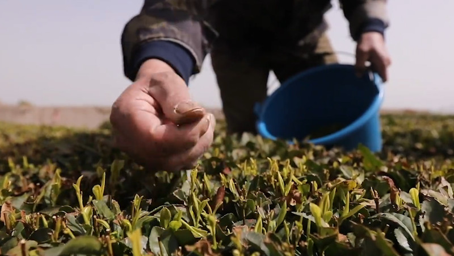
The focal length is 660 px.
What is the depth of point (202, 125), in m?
0.828
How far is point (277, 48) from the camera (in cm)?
166.8
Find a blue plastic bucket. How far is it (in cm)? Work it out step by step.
Location: (325, 108)
Opposite edges: (255, 110), (381, 104)
Span in pixels = √((381 − 255)² + (110 − 104)²) = 126 px
Actual span ≈ 29.8 cm
Distance from the camera = focal length × actual span ÷ span in pixels = 660 × 29.8 ÷ 126 = 156.1 cm
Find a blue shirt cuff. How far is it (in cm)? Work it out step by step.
Location: (163, 55)
Opposite edges: (133, 57), (193, 60)
Span in pixels = √((193 − 133)² + (60 − 57)²) = 60 px
Actual span ≈ 9.6 cm
Distance from the camera = focal length × actual span ÷ span in pixels = 660 × 9.6 ÷ 60 = 105.6 cm
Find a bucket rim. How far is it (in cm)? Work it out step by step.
Location: (341, 131)
Opposite edges: (259, 116), (382, 98)
Span in pixels = √((382 − 259)² + (116 − 98)²) = 124 px
Actual span ≈ 25.2 cm
Distance from the camera = focal length × actual span ÷ span in pixels = 660 × 25.2 ÷ 124 = 134.1 cm
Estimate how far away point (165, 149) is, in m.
0.834
